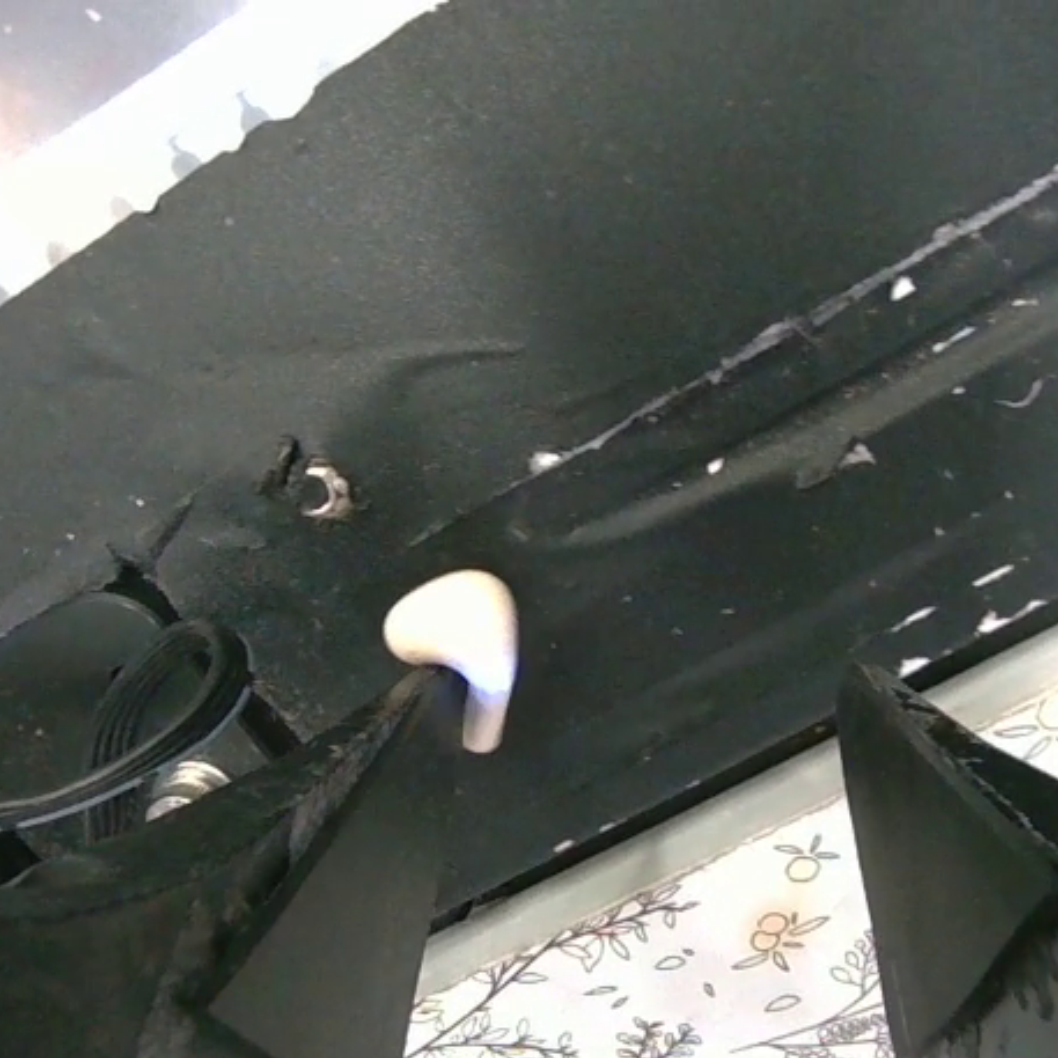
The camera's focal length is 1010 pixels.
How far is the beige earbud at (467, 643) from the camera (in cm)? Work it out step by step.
Physical size: about 2.1 cm
Edges: (424, 587), (509, 697)
Apparent size = sqrt((509 - 424)^2 + (697 - 587)^2) = 139 px
Depth = focal length * physical size / apparent size = 1010 * 2.1 / 139 = 15.3 cm
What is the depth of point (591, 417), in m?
0.14
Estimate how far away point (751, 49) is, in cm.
12.8
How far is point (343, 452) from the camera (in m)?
0.14
